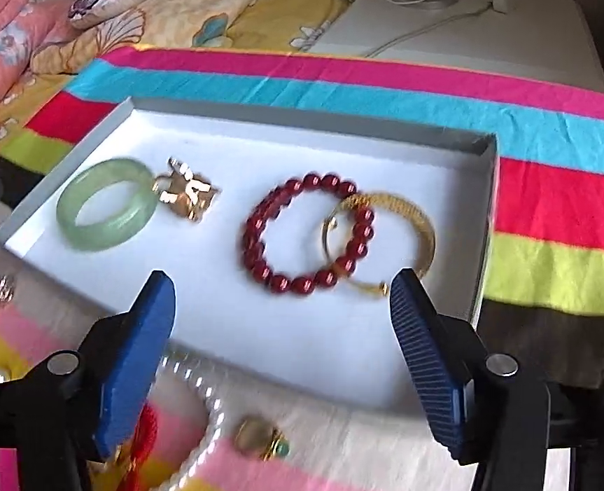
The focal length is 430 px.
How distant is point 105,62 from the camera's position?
45.3 cm

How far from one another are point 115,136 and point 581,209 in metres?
0.350

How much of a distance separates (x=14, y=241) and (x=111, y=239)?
84 millimetres

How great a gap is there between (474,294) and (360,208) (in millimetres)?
87

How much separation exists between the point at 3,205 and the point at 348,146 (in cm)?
30.5

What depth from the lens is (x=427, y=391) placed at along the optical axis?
0.295 feet

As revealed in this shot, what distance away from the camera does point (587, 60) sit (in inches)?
22.18

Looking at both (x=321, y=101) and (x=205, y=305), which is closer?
(x=205, y=305)

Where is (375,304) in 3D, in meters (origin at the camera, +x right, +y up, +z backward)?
(0.036, -0.030, -0.212)

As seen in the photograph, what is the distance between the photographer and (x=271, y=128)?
0.295 meters

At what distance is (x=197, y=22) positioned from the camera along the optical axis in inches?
31.12

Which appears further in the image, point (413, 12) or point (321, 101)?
point (413, 12)

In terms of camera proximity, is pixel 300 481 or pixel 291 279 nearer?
pixel 300 481

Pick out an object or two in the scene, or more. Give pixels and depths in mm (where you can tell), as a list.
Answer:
- red cord [137,457]
- gold ornament [187,195]: 266 mm
- green jade bangle [106,204]
- pearl string [204,433]
- dark red bead bracelet [306,233]
- green stone [263,440]: 178 mm

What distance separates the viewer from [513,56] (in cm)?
59.2

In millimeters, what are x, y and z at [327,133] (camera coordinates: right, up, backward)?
(17, 74, -279)

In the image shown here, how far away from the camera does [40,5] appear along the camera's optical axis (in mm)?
966

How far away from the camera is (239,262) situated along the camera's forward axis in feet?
0.793
